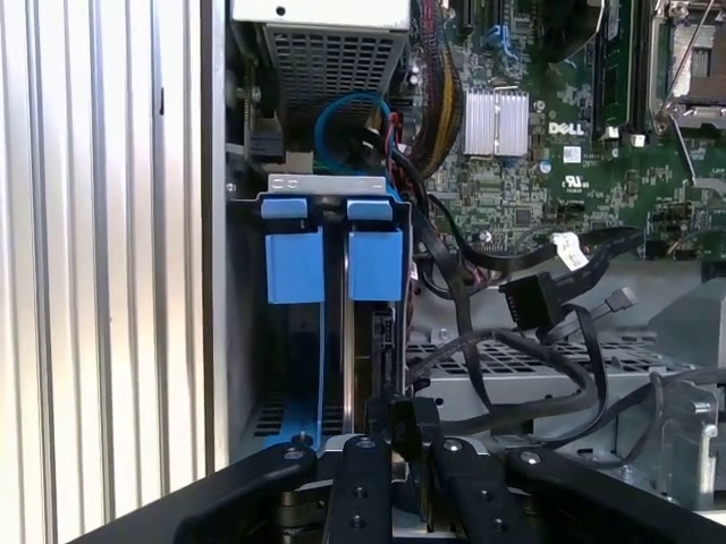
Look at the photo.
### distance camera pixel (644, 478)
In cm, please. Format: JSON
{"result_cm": 21.6}

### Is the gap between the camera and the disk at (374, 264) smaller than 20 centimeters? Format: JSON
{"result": true}

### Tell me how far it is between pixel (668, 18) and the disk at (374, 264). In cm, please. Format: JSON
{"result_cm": 31.2}

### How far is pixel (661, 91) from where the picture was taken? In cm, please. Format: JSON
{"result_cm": 31.7}

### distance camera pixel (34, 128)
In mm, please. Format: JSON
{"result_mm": 300}

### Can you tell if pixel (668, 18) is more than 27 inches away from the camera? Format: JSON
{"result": false}

